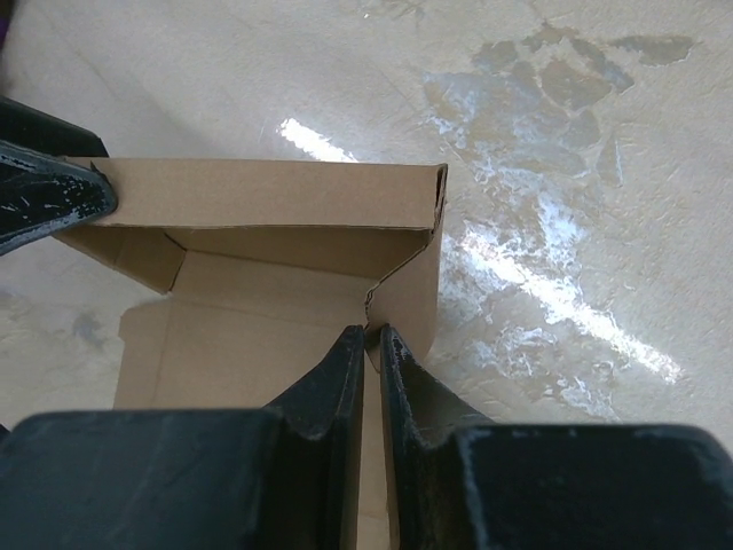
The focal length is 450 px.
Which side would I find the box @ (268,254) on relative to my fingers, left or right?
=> Left.
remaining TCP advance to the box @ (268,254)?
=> About 61mm.
